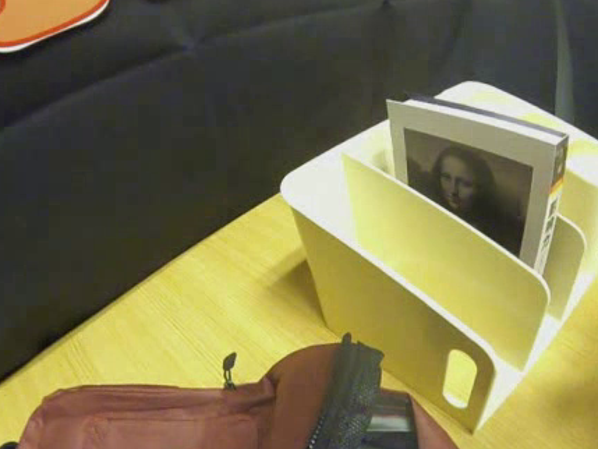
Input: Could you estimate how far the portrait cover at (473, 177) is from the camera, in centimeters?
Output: 35.8
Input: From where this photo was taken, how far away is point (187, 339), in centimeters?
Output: 48.4
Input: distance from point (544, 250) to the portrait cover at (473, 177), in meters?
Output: 0.092
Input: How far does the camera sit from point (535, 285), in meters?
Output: 0.314
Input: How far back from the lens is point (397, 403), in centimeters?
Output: 31.5
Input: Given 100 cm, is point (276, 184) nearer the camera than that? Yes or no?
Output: yes
